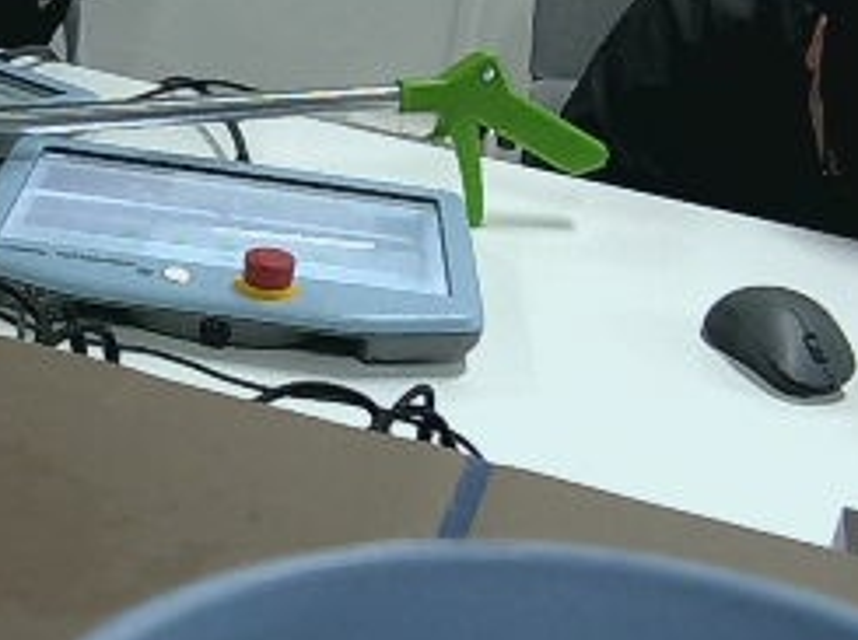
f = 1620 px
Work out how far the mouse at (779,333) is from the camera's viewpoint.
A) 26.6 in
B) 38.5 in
B
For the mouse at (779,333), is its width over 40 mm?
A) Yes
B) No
A
